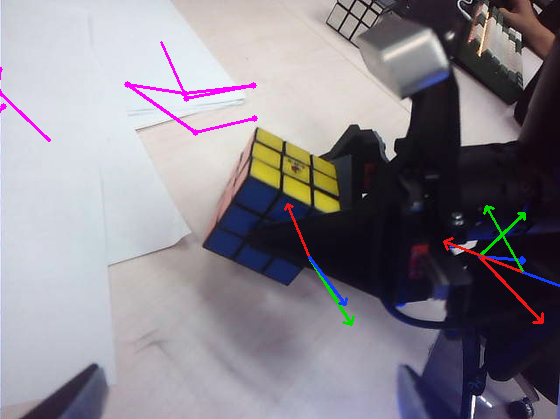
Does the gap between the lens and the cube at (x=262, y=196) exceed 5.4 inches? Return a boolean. true
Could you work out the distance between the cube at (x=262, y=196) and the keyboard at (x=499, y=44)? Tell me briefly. About 29 inches.
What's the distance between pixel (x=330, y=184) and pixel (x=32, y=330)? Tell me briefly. Approximately 7 inches.
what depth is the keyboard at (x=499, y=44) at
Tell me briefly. 29 inches from the camera.
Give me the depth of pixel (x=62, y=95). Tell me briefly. Roughly 11 inches from the viewpoint.
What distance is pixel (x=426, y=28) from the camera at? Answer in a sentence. The camera is 7 inches from pixel (x=426, y=28).
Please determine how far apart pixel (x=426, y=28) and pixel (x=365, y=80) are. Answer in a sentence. The distance is about 13 inches.
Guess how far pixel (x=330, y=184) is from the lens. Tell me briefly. Roughly 9 inches.
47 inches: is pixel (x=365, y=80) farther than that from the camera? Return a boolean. false
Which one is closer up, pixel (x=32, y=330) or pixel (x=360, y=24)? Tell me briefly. Pixel (x=32, y=330), it seems.
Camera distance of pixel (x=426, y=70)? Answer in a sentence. The depth is 7 inches.
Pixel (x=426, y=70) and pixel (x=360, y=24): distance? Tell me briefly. Just about 15 inches.
